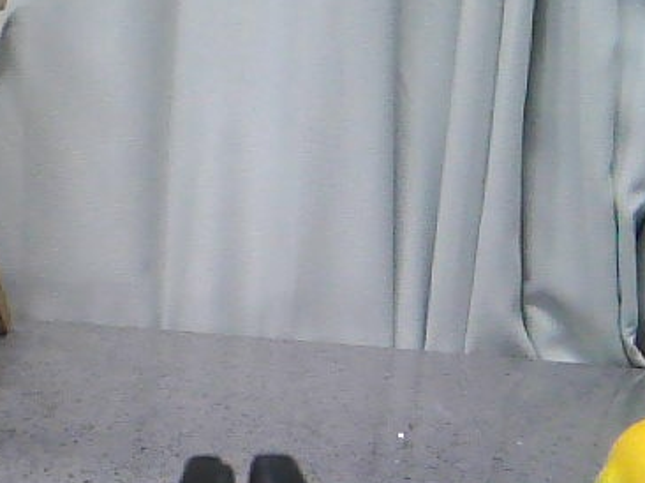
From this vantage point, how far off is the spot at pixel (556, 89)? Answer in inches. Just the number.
27.6
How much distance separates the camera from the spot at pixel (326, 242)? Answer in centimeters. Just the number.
71.9
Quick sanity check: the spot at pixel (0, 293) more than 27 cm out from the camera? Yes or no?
Yes
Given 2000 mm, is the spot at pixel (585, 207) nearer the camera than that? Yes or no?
Yes
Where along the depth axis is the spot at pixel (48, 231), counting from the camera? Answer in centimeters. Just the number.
70.1
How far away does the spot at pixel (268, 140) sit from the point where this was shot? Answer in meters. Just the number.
0.714
